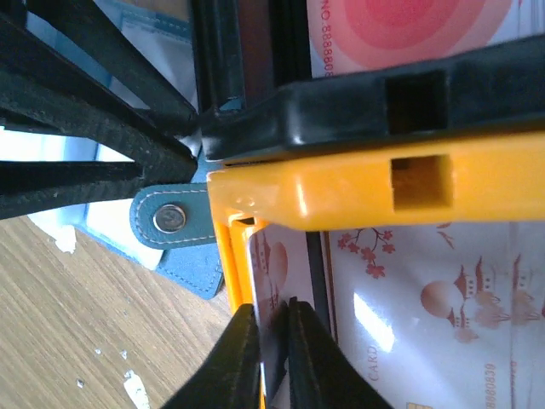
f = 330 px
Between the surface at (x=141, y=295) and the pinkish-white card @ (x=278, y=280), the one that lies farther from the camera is the surface at (x=141, y=295).
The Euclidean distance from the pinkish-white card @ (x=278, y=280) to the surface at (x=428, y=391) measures 8.0 centimeters.
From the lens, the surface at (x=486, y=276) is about 10.4 centimeters away.
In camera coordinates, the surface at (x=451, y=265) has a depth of 10.8 centimeters.
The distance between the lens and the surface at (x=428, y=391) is 12.0 centimeters.
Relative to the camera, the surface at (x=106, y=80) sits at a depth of 12.4 centimeters.
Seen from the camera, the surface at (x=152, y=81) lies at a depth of 11.2 centimeters.
